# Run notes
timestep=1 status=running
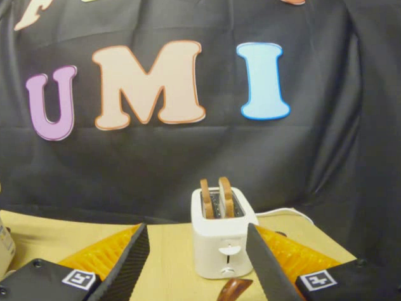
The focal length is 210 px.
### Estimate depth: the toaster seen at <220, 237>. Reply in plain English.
Estimated at 31 centimeters.

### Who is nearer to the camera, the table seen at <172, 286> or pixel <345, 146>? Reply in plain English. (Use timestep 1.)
It looks like the table seen at <172, 286> is nearer.

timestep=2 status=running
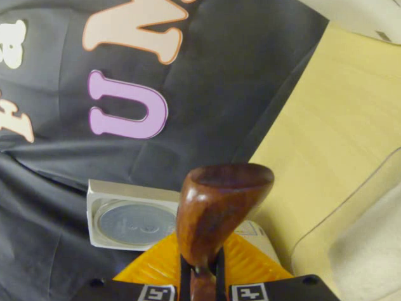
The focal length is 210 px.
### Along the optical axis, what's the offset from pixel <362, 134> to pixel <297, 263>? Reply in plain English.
I'd say 4 centimeters.

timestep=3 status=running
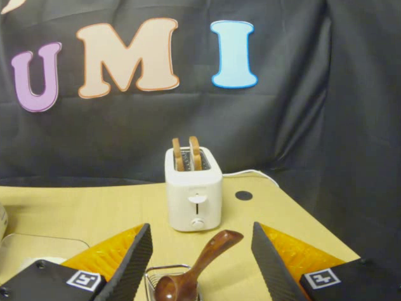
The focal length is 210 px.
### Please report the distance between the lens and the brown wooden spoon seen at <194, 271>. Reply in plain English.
Depth: 22 centimeters.

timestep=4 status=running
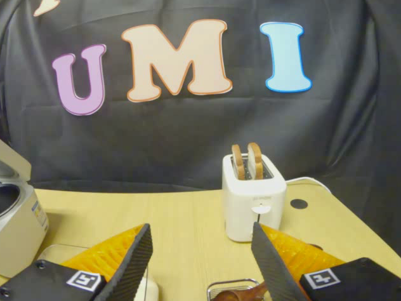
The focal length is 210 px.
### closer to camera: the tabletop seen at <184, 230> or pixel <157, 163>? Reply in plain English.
That would be the tabletop seen at <184, 230>.

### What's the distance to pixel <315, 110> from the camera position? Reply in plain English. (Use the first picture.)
It's roughly 65 centimeters from the lens.

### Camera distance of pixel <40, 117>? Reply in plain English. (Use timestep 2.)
It's roughly 63 centimeters from the lens.

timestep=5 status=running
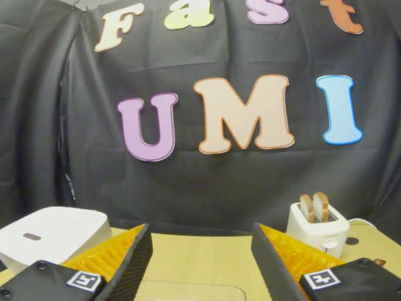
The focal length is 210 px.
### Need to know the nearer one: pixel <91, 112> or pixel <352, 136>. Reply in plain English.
That's pixel <352, 136>.

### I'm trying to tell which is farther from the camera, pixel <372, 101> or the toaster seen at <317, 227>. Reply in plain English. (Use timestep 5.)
It's pixel <372, 101>.

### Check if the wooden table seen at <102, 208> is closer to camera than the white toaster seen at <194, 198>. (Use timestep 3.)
no

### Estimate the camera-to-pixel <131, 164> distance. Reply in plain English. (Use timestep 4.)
It's 78 centimeters away.

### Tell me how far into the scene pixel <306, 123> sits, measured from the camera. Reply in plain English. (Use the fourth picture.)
Roughly 67 centimeters from the viewpoint.

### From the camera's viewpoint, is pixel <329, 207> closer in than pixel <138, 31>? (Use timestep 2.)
yes

